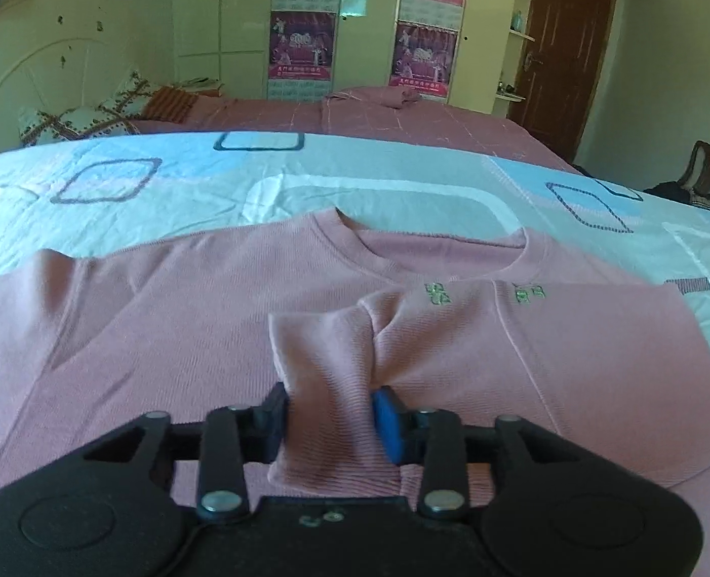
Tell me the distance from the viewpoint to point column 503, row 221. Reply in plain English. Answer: Maybe 33.8 centimeters.
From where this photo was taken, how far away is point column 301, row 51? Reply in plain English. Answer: It's about 195.0 centimeters away.
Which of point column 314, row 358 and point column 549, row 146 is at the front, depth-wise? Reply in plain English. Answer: Point column 314, row 358, by the look of it.
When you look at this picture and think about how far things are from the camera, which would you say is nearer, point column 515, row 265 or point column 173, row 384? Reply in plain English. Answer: Point column 173, row 384 is nearer the lens.
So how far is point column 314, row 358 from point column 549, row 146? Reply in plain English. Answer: About 352.9 centimeters, straight-line.
